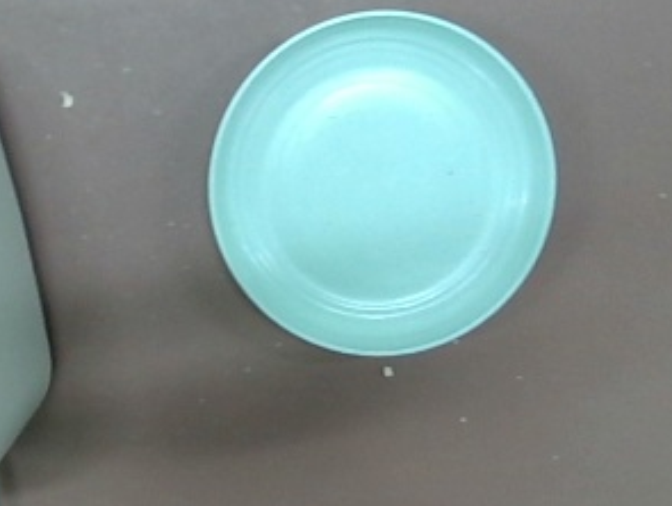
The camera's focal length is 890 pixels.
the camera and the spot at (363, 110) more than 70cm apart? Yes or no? No.
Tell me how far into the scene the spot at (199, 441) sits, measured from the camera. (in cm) Approximately 55.4cm.
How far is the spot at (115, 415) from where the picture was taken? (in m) Approximately 0.546m.
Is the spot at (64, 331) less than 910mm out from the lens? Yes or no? Yes.
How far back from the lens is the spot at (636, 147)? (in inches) Approximately 21.5in.
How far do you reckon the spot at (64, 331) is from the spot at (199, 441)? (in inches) Approximately 4.3in.
